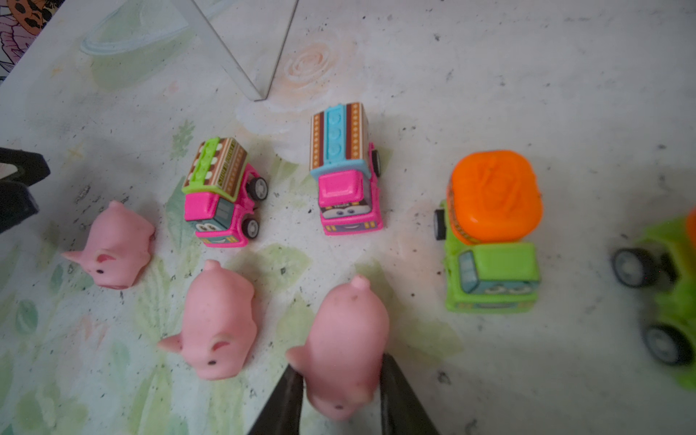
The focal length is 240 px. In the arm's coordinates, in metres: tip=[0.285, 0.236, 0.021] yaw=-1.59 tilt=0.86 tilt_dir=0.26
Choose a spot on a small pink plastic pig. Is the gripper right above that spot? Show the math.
Small pink plastic pig: pixel (337, 361)
Going straight down, the gripper lands at: (338, 369)
Gap right in the image ≈ 0.004 m
Gap up in the image ≈ 0.004 m
Image right, in the arm's axes = (cos(yaw), sin(yaw)) = (cos(-1.59), sin(-1.59)) = (-0.019, -1.000)
Image up, in the arm's axes = (-sin(yaw), cos(yaw)) = (1.000, -0.019)
Move = gap right · image right + gap up · image up = 0.004 · (-0.019, -1.000) + 0.004 · (1.000, -0.019) = (0.004, -0.004) m
New position = tip + move = (0.285, 0.236) + (0.004, -0.004) = (0.289, 0.232) m
Length of the move = √(0.004² + (-0.004)²) = 0.006 m
Lined up (within 0.02 m)? 0.006 < 0.02, so yes
